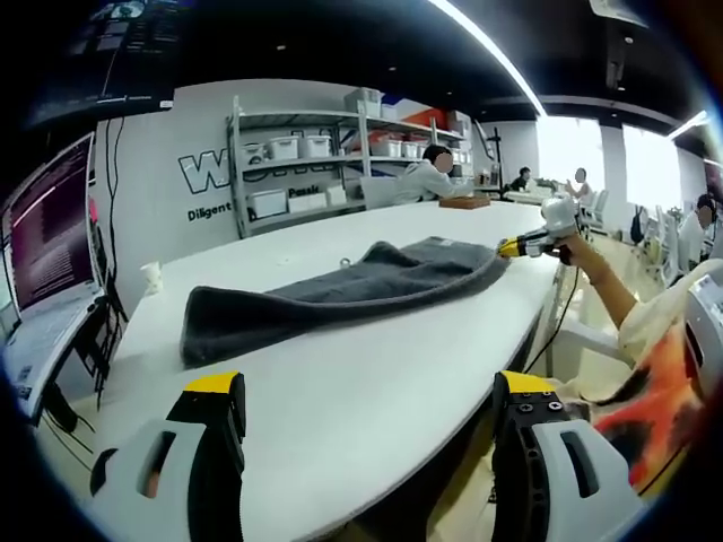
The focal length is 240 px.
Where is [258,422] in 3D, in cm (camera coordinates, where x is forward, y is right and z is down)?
(17.9, -10.3, 14.6)

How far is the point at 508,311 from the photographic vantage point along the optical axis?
318 millimetres

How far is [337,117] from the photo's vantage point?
7.918ft

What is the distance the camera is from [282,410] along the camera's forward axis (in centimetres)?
19.7

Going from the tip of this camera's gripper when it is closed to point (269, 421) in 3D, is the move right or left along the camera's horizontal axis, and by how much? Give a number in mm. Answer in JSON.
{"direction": "left", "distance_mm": 89}

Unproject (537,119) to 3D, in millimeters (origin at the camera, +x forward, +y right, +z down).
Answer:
(3649, 4001, -3539)

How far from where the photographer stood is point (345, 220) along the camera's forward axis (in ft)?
3.947

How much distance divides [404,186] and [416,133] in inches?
94.98

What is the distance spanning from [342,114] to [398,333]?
2.748 meters

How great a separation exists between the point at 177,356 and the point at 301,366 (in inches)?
8.24

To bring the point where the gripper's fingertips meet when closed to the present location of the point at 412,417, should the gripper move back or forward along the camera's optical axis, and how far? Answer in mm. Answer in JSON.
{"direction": "forward", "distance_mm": 58}

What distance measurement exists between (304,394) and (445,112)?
18.824 feet

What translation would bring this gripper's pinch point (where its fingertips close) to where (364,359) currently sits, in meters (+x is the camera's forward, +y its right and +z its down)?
(0.141, 0.001, 0.053)

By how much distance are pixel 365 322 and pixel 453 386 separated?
0.163m

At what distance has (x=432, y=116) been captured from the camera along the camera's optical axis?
13.295 feet

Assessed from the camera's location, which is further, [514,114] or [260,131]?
[514,114]

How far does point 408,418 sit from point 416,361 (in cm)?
7.8

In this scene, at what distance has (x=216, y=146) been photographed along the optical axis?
2.022m

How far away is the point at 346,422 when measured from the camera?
183 mm

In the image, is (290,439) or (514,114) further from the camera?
(514,114)

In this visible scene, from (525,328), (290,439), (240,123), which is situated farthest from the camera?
(240,123)

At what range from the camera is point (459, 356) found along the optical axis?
0.250 m

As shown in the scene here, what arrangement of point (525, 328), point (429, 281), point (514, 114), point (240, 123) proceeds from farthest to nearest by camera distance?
point (514, 114) → point (240, 123) → point (429, 281) → point (525, 328)

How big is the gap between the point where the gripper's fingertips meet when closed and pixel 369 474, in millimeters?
104

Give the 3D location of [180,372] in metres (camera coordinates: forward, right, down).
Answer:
(0.232, -0.254, 0.139)

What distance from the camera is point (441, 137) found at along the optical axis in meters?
3.783

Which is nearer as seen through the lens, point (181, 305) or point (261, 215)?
point (181, 305)
